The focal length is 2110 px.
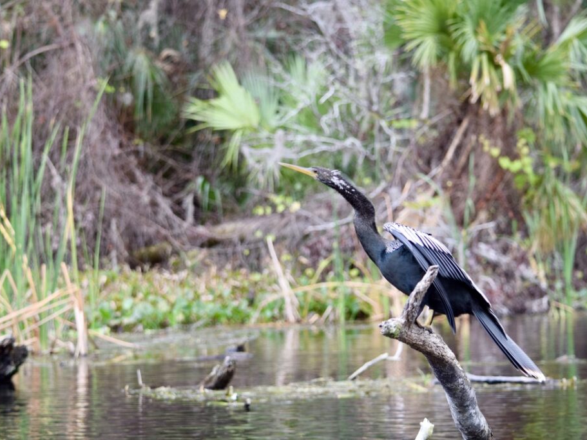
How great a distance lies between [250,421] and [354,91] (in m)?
17.7

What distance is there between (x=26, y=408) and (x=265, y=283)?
1444cm

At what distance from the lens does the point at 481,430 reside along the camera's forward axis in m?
8.17

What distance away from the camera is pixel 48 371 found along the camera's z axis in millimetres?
16309

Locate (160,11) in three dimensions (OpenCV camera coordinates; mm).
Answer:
(-2080, -3261, 33028)

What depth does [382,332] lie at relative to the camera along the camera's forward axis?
7.46 meters

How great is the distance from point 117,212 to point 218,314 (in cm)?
374

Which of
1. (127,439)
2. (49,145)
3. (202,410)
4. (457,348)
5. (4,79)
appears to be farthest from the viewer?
(4,79)

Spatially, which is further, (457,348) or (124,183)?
(124,183)

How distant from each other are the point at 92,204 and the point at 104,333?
5.40 metres

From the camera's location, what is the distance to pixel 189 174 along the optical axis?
109 ft

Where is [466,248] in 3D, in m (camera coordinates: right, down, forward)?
(2.13, 0.36, 25.89)

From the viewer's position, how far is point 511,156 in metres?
27.2

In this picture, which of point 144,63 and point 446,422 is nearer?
point 446,422

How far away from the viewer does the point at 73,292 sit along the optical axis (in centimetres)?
1714

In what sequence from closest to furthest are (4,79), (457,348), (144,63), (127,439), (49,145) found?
(127,439), (49,145), (457,348), (4,79), (144,63)

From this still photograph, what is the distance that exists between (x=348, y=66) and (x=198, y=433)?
20.4 m

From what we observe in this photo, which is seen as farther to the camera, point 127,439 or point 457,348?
point 457,348

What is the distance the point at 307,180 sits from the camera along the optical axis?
29688mm

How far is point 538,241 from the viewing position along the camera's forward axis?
88.8ft

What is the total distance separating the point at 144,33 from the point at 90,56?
5.18 m

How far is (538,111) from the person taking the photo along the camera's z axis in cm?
2638

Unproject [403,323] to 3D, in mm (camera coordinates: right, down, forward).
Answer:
(386, 363, 7383)
